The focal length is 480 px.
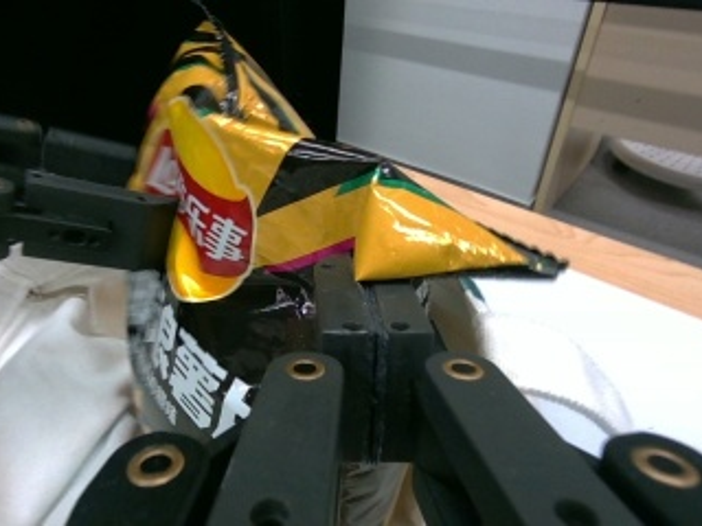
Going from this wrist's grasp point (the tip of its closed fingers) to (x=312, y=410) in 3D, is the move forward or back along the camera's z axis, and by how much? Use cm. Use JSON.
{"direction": "back", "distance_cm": 5.2}

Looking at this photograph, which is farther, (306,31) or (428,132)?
(428,132)

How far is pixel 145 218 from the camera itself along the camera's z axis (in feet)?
0.463

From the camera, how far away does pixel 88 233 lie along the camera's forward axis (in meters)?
0.137

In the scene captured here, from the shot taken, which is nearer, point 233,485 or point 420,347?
point 233,485

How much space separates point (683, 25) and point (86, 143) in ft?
4.357

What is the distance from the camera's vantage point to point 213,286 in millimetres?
139

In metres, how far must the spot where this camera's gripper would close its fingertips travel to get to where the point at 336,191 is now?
0.026

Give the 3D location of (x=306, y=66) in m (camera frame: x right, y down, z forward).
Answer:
(-0.132, -0.569, 1.372)

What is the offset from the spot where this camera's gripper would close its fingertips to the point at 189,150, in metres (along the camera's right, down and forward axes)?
(-0.048, -0.041, 0.028)

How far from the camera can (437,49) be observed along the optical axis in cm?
139.0

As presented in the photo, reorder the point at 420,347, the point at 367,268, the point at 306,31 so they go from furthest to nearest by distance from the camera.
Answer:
the point at 306,31, the point at 367,268, the point at 420,347

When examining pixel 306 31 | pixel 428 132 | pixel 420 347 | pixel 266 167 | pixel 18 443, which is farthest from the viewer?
pixel 428 132

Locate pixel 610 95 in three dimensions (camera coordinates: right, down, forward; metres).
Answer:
(0.643, -0.417, 1.232)

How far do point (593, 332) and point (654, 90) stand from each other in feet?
3.684

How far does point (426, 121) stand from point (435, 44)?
228mm

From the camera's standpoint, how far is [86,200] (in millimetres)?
134

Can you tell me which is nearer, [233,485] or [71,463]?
[233,485]

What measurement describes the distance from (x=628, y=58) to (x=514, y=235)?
1017mm

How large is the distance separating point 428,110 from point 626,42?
0.530m

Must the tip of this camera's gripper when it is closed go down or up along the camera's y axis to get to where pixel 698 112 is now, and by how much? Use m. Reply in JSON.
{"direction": "up", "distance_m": 0.352}

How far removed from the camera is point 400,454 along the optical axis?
85 mm

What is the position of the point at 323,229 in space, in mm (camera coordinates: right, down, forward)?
(-7, -9, 123)

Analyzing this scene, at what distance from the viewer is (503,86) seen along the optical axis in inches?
52.84

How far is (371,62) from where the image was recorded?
5.009 ft

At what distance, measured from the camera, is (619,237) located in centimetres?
147.2

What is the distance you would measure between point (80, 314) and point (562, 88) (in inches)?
51.97
